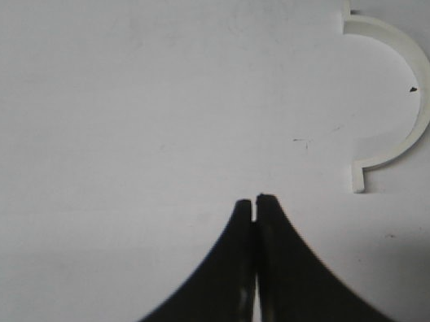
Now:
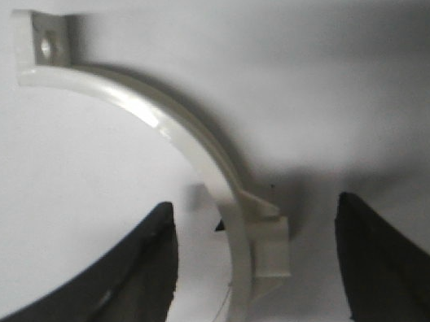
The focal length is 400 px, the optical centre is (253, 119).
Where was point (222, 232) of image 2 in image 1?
[414, 91]
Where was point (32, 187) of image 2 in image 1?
[325, 72]
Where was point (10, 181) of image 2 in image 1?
[316, 70]
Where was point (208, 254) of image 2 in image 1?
[406, 103]
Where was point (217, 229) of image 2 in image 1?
[411, 91]
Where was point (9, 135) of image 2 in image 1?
[318, 52]
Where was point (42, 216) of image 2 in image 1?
[329, 85]
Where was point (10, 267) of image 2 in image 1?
[312, 107]
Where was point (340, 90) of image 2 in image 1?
out of view
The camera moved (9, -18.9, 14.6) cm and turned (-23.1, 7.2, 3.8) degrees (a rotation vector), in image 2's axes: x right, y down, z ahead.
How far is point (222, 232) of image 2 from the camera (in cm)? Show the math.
In image 1: (414, 91)
Lens distortion: small
Corrected for the turn = (414, 91) rotated by (23.1, -7.2, -3.8) degrees = (365, -91)
Shift in y = -91 - 232 = -323 px
Pixels from centre = -91 - 119 = -210 px
Depth = (focal length * move down - pixels from centre * move ahead) / shift = (400 * (-18.9) - (-210) * 14.6) / (-323) = (-7560 - (-3066)) / (-323) = -4494 / (-323) = 13.9 cm
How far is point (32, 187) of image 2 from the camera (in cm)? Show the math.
In image 1: (325, 72)
Lens distortion: small
Corrected for the turn = (325, 72) rotated by (23.1, -7.2, -3.8) degrees = (270, -112)
Shift in y = -112 - 187 = -299 px
Pixels from centre = -112 - 119 = -231 px
Depth = (focal length * move down - pixels from centre * move ahead) / shift = (400 * (-18.9) - (-231) * 14.6) / (-299) = (-7560 - (-3372.6)) / (-299) = -4187.4 / (-299) = 14.0 cm
